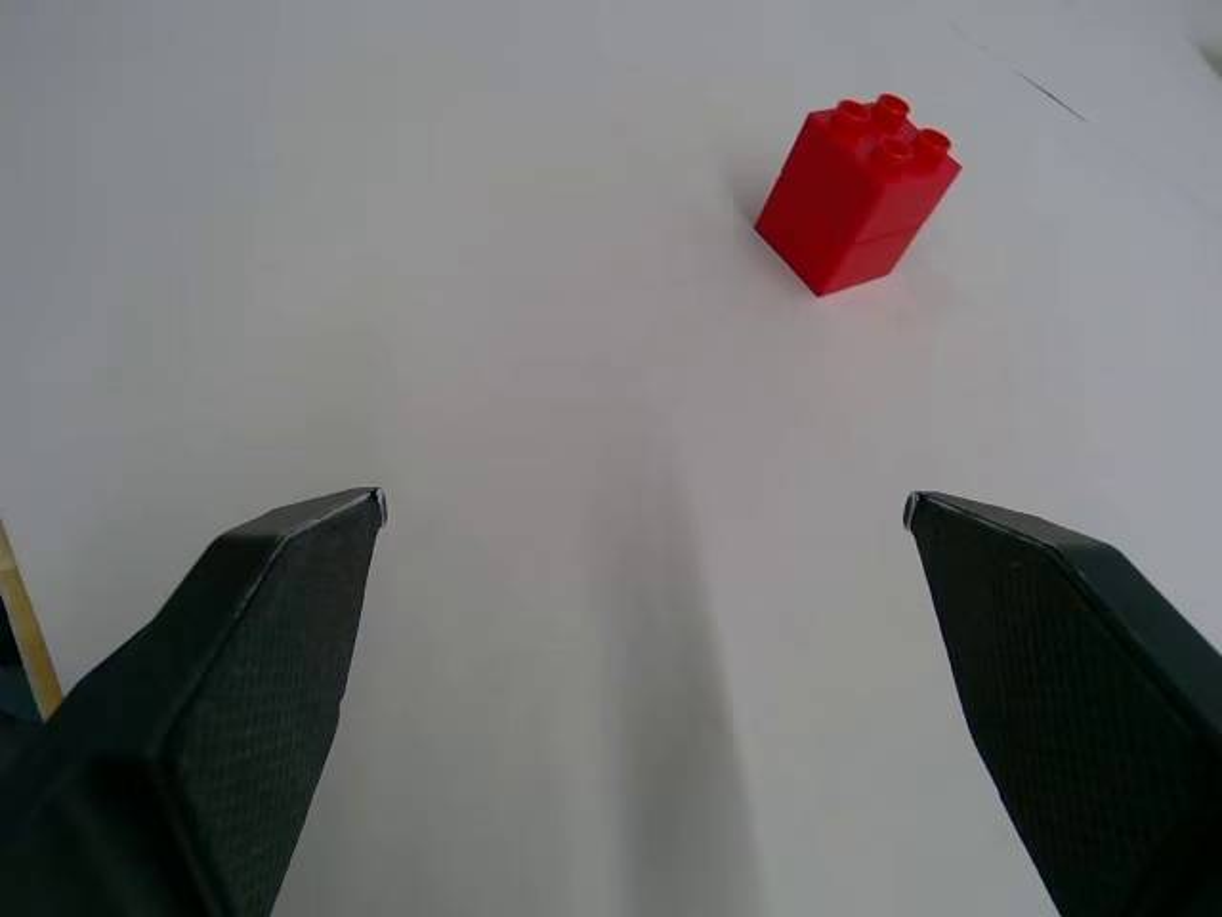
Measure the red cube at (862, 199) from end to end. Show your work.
Real size: about 4.1 cm
Edge pixels: (793, 151), (914, 235)
Size in pixels = sqrt((914 - 793)^2 + (235 - 151)^2) = 147 px
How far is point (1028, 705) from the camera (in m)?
0.07
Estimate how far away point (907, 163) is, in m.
0.19
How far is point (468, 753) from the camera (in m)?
0.12
